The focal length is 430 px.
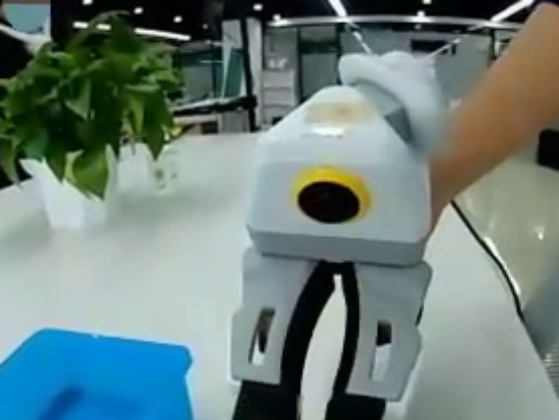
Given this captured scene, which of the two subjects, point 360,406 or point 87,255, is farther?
point 87,255

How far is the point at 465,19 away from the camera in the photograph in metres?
5.309

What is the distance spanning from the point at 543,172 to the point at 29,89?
527.9cm

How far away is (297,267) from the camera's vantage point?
0.621 ft

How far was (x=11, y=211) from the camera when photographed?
2.702ft

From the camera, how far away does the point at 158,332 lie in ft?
1.149

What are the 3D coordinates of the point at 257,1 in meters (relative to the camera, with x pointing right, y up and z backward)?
(-0.302, 2.773, -5.158)

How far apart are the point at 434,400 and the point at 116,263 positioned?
1.322 ft

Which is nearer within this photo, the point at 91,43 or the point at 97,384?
the point at 97,384

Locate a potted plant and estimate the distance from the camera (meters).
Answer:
(69,110), 0.541 meters

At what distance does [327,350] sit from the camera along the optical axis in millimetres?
315

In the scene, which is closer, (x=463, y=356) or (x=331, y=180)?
(x=331, y=180)

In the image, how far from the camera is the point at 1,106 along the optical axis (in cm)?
54.4

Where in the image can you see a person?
(9, 21)

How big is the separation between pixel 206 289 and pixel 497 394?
292 millimetres

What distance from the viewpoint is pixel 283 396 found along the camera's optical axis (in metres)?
0.156

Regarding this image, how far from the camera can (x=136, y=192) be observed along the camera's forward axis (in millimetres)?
865

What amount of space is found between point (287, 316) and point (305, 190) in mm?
58

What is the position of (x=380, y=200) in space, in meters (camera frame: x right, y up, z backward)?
(0.037, 0.004, -0.152)
